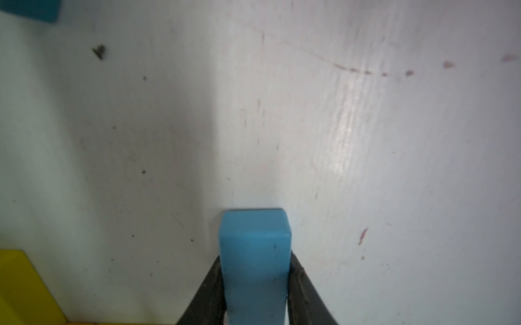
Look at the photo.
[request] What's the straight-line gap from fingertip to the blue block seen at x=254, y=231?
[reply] 0.035m, roughly.
